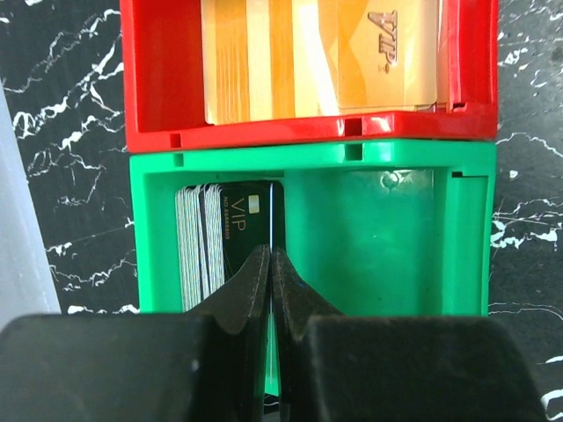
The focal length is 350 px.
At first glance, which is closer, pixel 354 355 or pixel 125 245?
pixel 354 355

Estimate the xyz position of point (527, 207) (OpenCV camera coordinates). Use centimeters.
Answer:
(13.4, -0.3, 18.1)

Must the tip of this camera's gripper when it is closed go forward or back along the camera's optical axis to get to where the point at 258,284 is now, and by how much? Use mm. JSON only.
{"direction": "back", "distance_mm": 51}

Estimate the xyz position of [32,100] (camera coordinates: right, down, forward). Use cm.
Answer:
(-24.2, -11.3, 33.8)

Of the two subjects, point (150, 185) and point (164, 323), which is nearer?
point (164, 323)

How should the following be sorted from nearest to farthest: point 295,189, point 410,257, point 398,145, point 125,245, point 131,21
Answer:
point 398,145 < point 131,21 < point 410,257 < point 295,189 < point 125,245

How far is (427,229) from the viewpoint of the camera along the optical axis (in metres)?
0.201

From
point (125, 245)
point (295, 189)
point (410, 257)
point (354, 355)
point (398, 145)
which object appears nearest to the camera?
point (354, 355)

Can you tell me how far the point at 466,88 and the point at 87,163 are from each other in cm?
30.6

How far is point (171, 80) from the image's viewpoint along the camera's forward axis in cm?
20.4

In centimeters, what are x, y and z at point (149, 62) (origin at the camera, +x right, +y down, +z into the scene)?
(-6.9, -8.3, 18.8)

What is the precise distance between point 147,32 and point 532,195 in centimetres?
22.5

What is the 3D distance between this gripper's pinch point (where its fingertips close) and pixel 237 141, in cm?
5.5

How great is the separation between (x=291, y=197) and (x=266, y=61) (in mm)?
87

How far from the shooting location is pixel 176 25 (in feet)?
0.679

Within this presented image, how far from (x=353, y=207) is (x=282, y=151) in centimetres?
8.4

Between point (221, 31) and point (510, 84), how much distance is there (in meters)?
0.172

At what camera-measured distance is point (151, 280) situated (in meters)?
0.194

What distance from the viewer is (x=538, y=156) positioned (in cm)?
17.7

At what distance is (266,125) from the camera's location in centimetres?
15.1

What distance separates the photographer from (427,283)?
0.201 m

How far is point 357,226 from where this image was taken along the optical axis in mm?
218

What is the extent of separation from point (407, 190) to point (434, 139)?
6.4cm

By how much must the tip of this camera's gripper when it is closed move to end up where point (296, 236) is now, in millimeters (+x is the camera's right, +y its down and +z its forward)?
(16, -2, 86)

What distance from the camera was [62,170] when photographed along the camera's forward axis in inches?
13.05

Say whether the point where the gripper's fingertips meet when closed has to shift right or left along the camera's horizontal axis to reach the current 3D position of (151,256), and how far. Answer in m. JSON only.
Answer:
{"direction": "left", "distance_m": 0.067}
